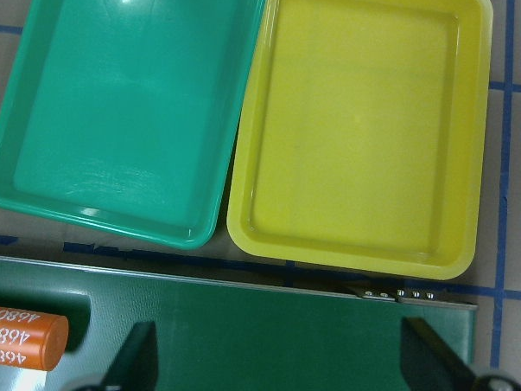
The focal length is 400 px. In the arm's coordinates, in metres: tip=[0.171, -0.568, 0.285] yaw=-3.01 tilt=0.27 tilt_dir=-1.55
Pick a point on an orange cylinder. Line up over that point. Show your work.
Orange cylinder: pixel (5, 336)
Where the gripper would land: (251, 276)
Gap right in the image ≈ -0.212 m
Gap up in the image ≈ -0.041 m
Image right, in the arm's axes = (cos(yaw), sin(yaw)) = (cos(-3.01), sin(-3.01)) = (-0.991, -0.131)
Image up, in the arm's axes = (-sin(yaw), cos(yaw)) = (0.131, -0.991)
Move = gap right * image right + gap up * image up = -0.212 * (-0.991, -0.131) + (-0.041) * (0.131, -0.991) = (0.205, 0.068) m
New position = tip + move = (0.171, -0.568) + (0.205, 0.068) = (0.376, -0.500) m
Distance to move = sqrt(0.205^2 + 0.068^2) = 0.216 m
Already lined up (within 0.02 m)? 0.216 >= 0.02, so no
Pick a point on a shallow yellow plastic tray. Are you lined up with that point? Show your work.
Shallow yellow plastic tray: pixel (358, 161)
Where the gripper would land: (251, 276)
Gap right in the image ≈ 0.123 m
Gap up in the image ≈ 0.124 m
Image right, in the arm's axes = (cos(yaw), sin(yaw)) = (cos(-3.01), sin(-3.01)) = (-0.991, -0.131)
Image up, in the arm's axes = (-sin(yaw), cos(yaw)) = (0.131, -0.991)
Move = gap right * image right + gap up * image up = 0.123 * (-0.991, -0.131) + 0.124 * (0.131, -0.991) = (-0.106, -0.139) m
New position = tip + move = (0.171, -0.568) + (-0.106, -0.139) = (0.065, -0.707) m
Distance to move = sqrt((-0.106)^2 + (-0.139)^2) = 0.175 m
Lined up (within 0.02 m)? 0.175 >= 0.02, so no
